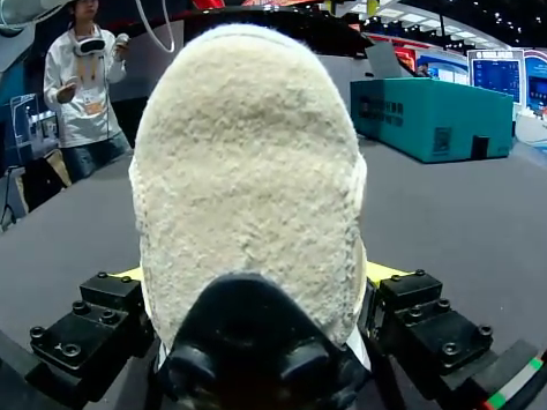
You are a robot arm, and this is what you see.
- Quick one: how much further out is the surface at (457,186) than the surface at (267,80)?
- 0.199 m.
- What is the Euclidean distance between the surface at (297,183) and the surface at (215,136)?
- 0.025 m.
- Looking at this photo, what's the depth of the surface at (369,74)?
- 2.295 m.
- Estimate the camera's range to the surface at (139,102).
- 2.172 m.
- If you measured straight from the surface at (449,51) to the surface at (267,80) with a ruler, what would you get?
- 6.793 m.
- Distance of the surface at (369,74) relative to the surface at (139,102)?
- 2.575 m.
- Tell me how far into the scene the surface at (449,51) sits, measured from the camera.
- 3.901 m.
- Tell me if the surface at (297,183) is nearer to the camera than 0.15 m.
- Yes.
